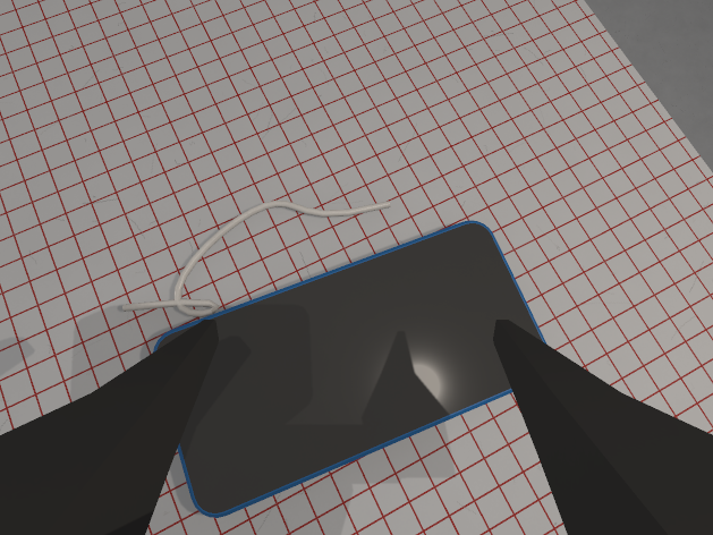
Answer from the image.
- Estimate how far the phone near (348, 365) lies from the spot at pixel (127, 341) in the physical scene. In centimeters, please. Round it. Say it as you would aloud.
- Ten centimetres
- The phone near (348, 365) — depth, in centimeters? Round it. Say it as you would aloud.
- Eighteen centimetres
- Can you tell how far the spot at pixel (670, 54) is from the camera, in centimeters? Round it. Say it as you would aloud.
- One hundred thirty-seven centimetres
